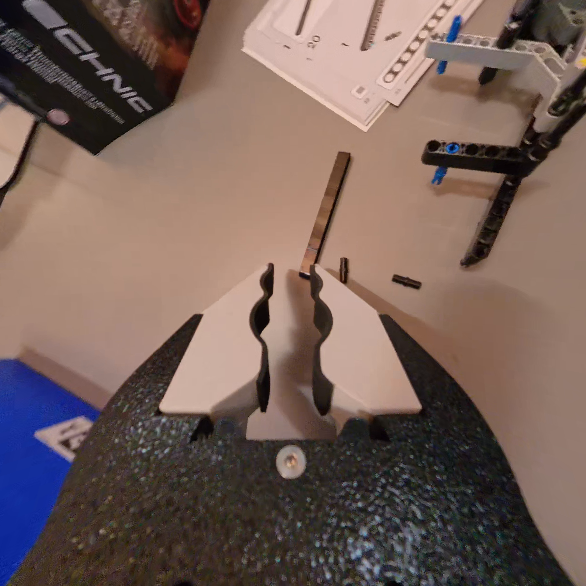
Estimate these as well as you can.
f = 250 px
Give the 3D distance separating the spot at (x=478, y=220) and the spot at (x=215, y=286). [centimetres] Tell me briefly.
Roughly 17.5 cm.
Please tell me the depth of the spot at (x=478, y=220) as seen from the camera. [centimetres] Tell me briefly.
It's about 14.4 cm away.
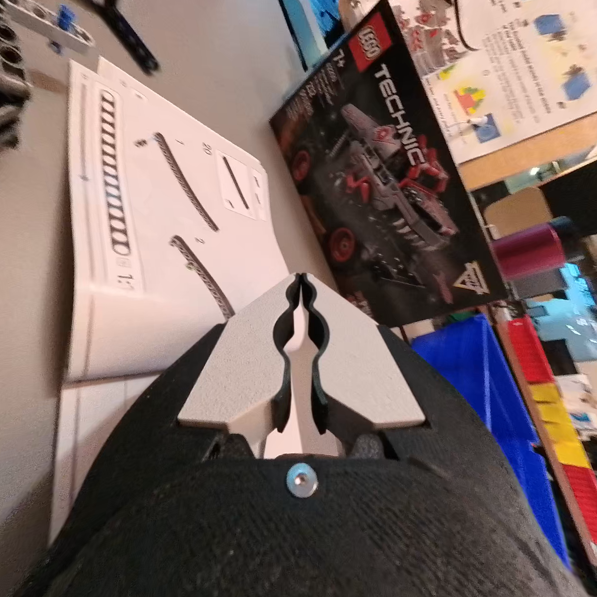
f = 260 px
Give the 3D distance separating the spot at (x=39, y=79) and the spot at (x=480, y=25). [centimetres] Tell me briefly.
Roughly 44.1 cm.
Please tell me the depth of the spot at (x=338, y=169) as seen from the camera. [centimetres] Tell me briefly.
It's about 25.8 cm away.
